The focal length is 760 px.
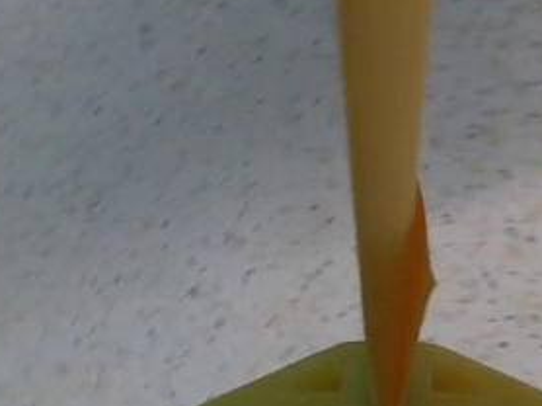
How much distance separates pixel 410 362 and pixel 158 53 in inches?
9.47

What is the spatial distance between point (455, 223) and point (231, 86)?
0.10 metres

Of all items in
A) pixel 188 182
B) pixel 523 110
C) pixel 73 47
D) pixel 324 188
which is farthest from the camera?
pixel 73 47

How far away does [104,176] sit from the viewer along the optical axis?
325mm

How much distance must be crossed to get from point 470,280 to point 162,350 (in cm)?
13.2

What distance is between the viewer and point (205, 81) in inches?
11.52

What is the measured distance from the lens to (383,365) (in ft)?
0.27

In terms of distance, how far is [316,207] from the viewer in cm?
27.1

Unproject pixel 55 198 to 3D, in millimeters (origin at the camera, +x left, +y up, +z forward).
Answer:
(91, 3, 342)

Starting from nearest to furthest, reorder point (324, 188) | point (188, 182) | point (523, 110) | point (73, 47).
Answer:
point (523, 110), point (324, 188), point (188, 182), point (73, 47)

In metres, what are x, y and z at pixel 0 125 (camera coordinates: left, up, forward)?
(0.120, 0.036, 0.358)

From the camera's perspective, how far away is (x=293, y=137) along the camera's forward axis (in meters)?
0.27

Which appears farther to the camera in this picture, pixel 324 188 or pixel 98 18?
pixel 98 18

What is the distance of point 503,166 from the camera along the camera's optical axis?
0.760 ft

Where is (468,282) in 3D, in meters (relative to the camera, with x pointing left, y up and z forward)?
(-0.063, -0.025, 0.242)

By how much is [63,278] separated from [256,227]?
0.337ft

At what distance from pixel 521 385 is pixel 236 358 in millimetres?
225

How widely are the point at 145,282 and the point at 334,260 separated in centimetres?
8.7

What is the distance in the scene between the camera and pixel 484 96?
0.763 feet

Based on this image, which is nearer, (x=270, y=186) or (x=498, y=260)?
(x=498, y=260)

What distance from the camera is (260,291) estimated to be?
287 mm

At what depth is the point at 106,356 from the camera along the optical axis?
333 mm

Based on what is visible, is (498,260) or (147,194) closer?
(498,260)
